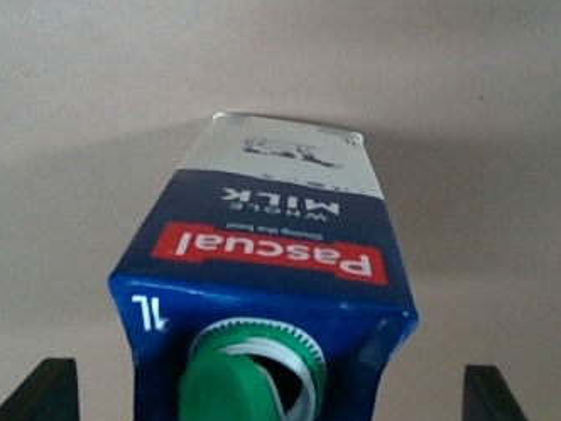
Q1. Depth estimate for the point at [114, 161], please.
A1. roughly 33.7 cm

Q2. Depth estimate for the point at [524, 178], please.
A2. roughly 33.3 cm

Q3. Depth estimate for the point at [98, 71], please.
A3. roughly 32.1 cm

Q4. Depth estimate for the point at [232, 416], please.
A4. roughly 13.7 cm

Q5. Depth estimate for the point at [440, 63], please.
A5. roughly 31.4 cm

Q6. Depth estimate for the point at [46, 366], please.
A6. roughly 14.9 cm

